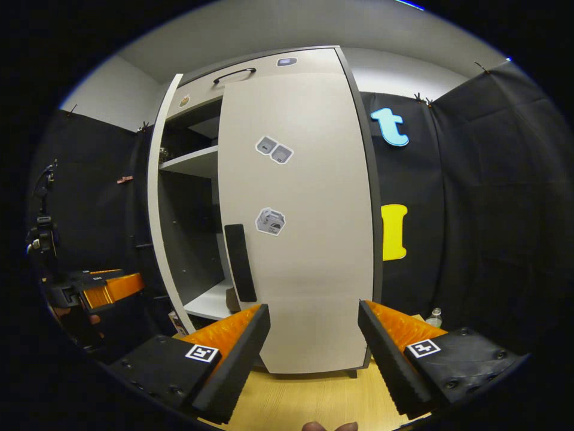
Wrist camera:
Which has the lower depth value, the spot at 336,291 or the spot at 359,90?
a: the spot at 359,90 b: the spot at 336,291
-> b
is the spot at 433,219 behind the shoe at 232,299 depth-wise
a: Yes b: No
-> a
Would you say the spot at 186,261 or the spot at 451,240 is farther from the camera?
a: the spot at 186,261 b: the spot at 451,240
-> b
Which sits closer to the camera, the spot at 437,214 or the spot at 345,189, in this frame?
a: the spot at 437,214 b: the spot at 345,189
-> b
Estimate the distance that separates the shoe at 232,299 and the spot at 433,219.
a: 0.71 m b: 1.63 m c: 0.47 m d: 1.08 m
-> d
